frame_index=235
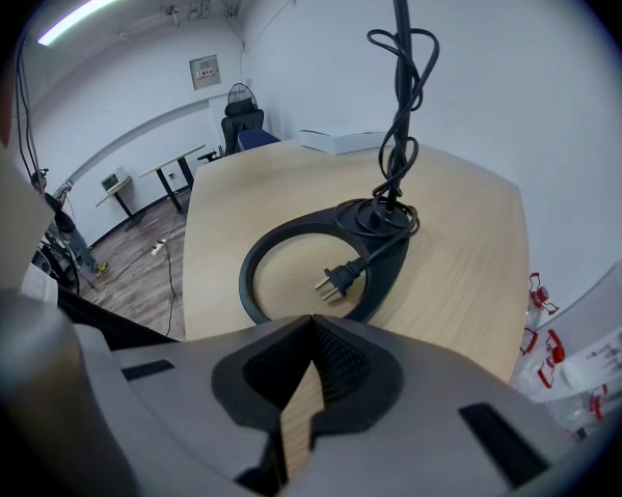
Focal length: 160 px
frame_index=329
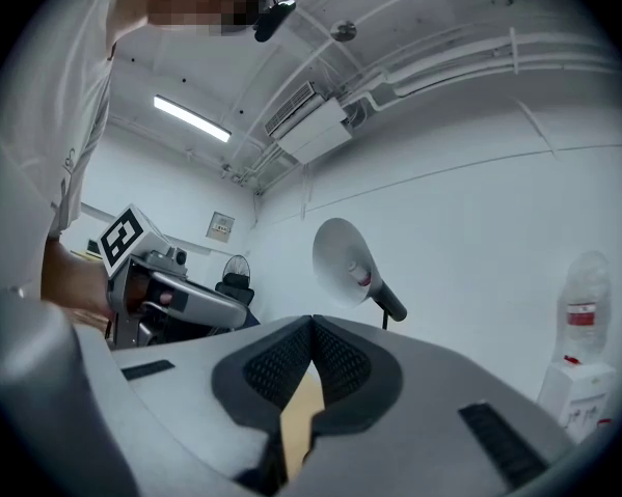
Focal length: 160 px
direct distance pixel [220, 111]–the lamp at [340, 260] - 269.4 centimetres
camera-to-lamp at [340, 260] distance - 30.7 centimetres
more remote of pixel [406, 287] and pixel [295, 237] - pixel [295, 237]
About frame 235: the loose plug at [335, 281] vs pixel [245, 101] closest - the loose plug at [335, 281]
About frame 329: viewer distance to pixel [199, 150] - 224.5 centimetres
